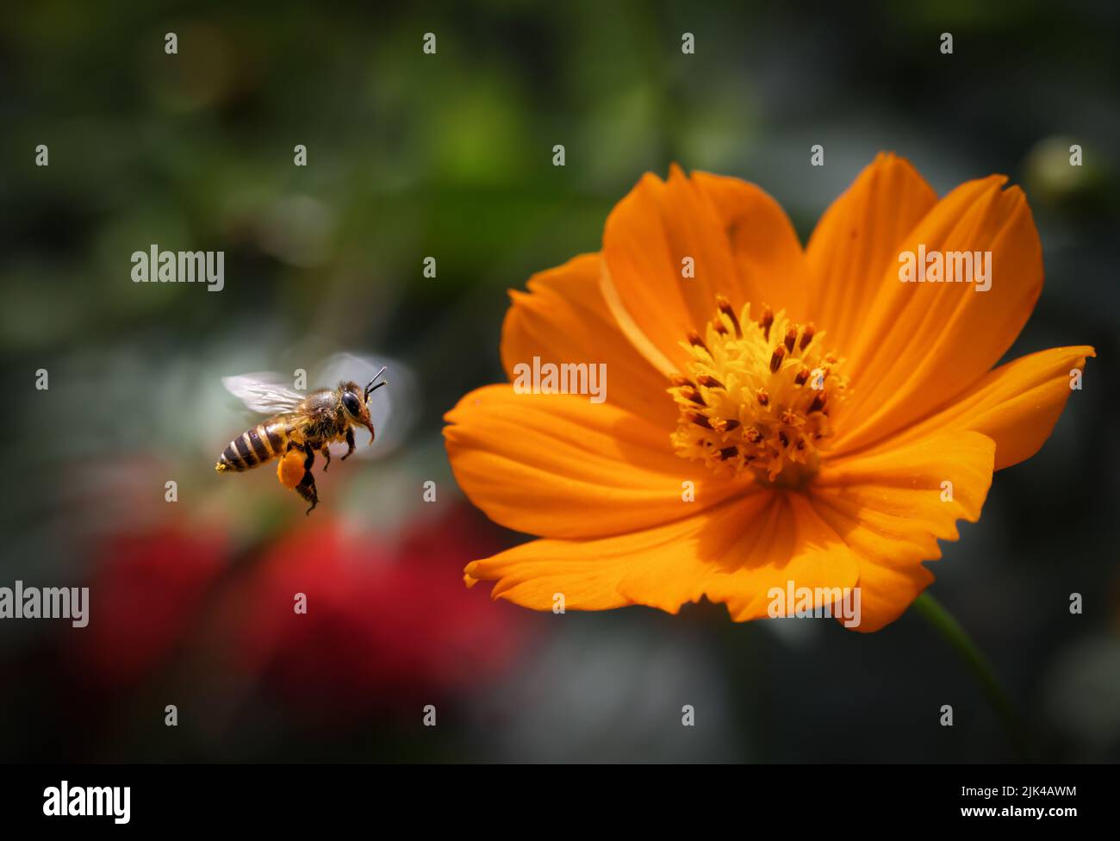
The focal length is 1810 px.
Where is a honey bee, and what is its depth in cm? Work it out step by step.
Position in the image: (297, 426)
Endpoints: (214, 464), (387, 384)
Size in the image = √((387 - 214)² + (464 - 384)²) = 191 px
True size ≈ 1.5 cm
Depth = focal length × true size / size in the image = 1810 × 1.5 / 191 = 14.2 cm
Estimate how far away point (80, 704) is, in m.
0.17
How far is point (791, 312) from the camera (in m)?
0.14
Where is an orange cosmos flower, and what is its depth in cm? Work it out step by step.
Position in the image: (762, 396)
Endpoints: (471, 500), (1041, 289)
Size in the image = √((1041 - 471)² + (500 - 289)²) = 608 px
True size ≈ 4.3 cm
Depth = focal length × true size / size in the image = 1810 × 4.3 / 608 = 12.8 cm
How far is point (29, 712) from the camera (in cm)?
17.2
